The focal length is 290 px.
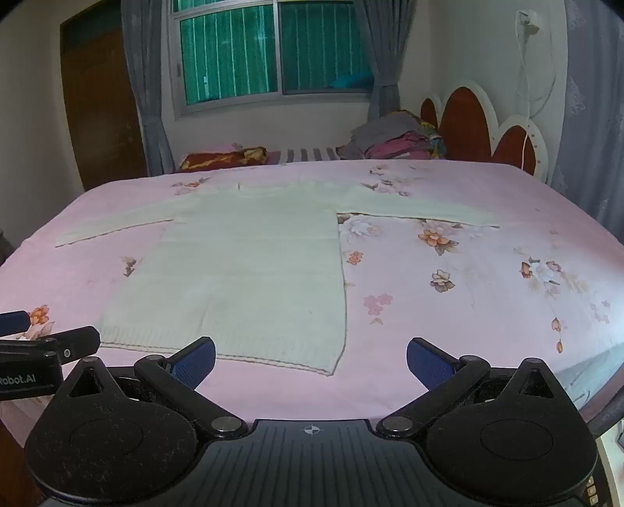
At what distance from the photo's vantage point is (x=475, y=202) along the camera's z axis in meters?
0.650

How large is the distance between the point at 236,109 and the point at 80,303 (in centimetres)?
208.6

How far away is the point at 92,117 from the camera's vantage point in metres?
1.810

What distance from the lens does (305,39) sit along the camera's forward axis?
1742 mm

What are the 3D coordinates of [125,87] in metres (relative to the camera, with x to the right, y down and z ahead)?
(-1.576, -1.561, 1.731)

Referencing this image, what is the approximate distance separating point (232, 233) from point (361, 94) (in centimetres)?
200.8

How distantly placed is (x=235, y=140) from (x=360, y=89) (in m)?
1.094

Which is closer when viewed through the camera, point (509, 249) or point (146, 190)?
point (509, 249)

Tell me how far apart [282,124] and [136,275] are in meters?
1.992

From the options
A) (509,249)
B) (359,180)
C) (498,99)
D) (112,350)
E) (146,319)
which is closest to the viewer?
(112,350)

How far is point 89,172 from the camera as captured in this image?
2.106m

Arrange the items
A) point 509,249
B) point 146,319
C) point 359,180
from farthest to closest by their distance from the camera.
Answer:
point 359,180 > point 509,249 > point 146,319

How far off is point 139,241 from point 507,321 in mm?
727

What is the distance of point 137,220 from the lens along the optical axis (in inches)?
25.38

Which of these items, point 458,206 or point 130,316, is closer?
point 130,316

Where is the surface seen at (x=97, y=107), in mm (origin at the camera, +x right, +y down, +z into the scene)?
(-1921, -1468, 1773)

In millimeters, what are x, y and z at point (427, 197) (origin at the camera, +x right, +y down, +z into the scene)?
(291, -186, 677)

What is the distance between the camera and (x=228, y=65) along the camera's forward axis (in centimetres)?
183.5

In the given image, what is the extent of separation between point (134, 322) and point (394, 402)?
38.8cm

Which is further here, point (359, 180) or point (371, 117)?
point (371, 117)

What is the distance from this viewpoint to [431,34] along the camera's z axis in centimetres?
156.6

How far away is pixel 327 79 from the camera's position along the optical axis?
1951mm

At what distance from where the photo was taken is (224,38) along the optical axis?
5.529 ft
